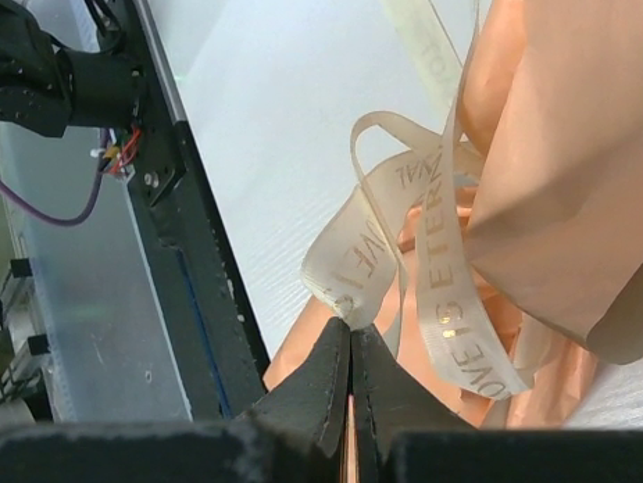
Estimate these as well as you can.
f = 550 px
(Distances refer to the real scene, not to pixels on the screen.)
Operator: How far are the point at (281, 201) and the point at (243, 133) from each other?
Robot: about 2.6 in
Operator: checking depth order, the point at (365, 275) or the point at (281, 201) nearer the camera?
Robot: the point at (365, 275)
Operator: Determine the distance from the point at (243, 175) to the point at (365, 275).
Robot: about 10.7 in
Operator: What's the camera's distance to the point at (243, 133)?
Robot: about 15.8 in
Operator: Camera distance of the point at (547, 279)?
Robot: about 4.3 in
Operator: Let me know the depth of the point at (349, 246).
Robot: about 6.0 in
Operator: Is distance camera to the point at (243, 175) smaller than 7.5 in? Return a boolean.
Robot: false
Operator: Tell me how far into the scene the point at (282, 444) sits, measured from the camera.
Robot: about 1.5 in
